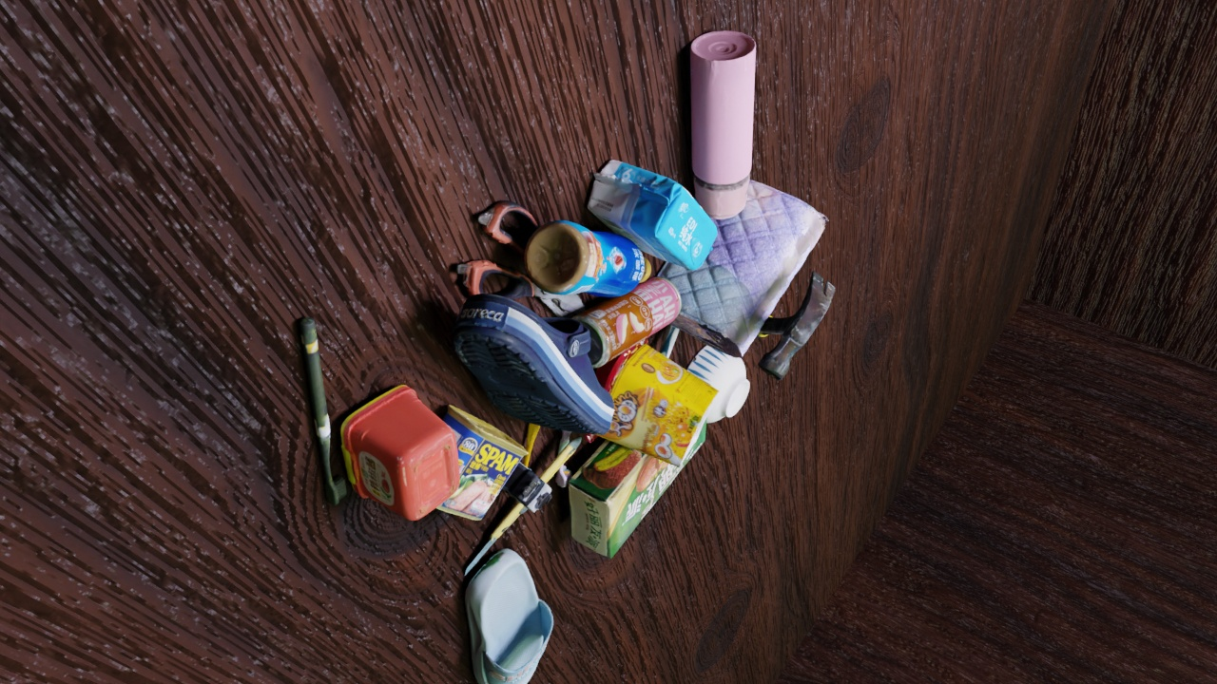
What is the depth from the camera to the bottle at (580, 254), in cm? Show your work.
Edge pixels: (524, 259), (650, 267)
Real size across the view ≈ 12.3 cm
Apparent size = √((650 − 524)² + (267 − 259)²) = 126 px
Focal length ≈ 870 px
Depth = focal length × real size / apparent size = 870 × 12.3 / 126 = 84.9 cm
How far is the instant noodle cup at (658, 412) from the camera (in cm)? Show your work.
Edge pixels: (604, 383), (706, 423)
Real size across the view ≈ 12.1 cm
Apparent size = √((706 − 604)² + (423 − 383)²) = 110 px
Depth = focal length × real size / apparent size = 870 × 12.1 / 110 = 95.7 cm
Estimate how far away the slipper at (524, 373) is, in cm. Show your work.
Edge pixels: (453, 343), (611, 397)
Real size across the view ≈ 15.6 cm
Apparent size = √((611 − 453)² + (397 − 343)²) = 167 px
Depth = focal length × real size / apparent size = 870 × 15.6 / 167 = 81.3 cm
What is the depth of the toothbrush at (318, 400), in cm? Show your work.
Edge pixels: (305, 317), (339, 503)
Real size across the view ≈ 14.9 cm
Apparent size = √((339 − 305)² + (503 − 317)²) = 189 px
Depth = focal length × real size / apparent size = 870 × 14.9 / 189 = 68.6 cm
